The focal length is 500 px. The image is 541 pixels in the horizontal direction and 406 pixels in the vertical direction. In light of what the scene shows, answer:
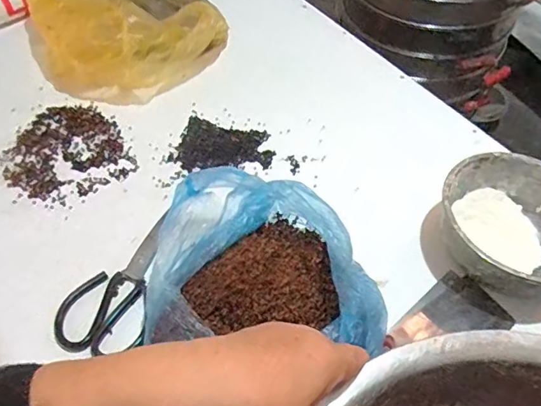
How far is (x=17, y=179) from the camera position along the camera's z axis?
70.4 centimetres

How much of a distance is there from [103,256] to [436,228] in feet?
1.45

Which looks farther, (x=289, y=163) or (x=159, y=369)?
(x=289, y=163)

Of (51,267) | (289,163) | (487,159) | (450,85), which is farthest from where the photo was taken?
(450,85)

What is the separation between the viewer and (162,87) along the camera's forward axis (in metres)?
0.86

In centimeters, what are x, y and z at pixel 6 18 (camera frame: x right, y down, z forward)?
(-47.1, -32.7, 91.6)

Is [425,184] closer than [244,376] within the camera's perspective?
No

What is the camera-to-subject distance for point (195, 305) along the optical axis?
0.56 metres

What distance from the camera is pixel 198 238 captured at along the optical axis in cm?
59.4

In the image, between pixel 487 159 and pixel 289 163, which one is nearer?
pixel 487 159

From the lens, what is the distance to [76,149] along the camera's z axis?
2.482 feet

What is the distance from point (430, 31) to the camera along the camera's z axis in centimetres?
154.5

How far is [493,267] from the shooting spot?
23.29 inches

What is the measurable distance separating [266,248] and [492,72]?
124.8 cm

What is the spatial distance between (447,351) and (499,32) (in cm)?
138.5

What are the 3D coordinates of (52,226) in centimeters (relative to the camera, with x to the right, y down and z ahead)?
(-28.8, 3.1, 66.3)

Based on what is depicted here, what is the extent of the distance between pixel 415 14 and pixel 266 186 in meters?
1.16

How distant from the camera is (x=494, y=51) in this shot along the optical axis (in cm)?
151.2

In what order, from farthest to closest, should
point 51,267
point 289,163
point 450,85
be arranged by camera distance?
1. point 450,85
2. point 289,163
3. point 51,267

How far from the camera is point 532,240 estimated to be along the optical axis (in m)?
0.70

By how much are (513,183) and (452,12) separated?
94.8 cm

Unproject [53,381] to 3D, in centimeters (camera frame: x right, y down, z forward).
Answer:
(-10.2, 8.4, 23.3)

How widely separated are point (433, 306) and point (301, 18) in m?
0.68
